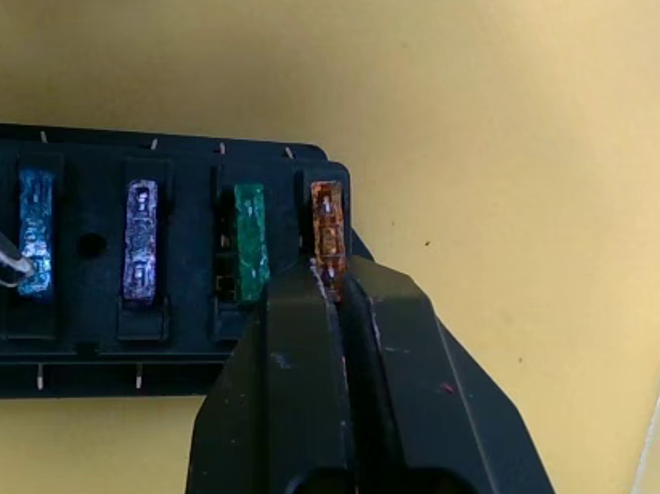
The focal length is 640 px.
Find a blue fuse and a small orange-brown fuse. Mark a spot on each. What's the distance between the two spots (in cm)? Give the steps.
Blue fuse: at (36, 180), depth ≈ 10.4 cm
Small orange-brown fuse: at (328, 202), depth ≈ 11.1 cm
Offset in the image plane ≈ 4.9 cm
Depth offset = 11.1 - 10.4 = 0.7 cm
Straight-line distance = √(offset in the image plane² + depth offset²) = √(4.9² + 0.7²) = 4.9 cm
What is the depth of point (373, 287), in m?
0.085
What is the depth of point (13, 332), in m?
0.100
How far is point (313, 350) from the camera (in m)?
0.069
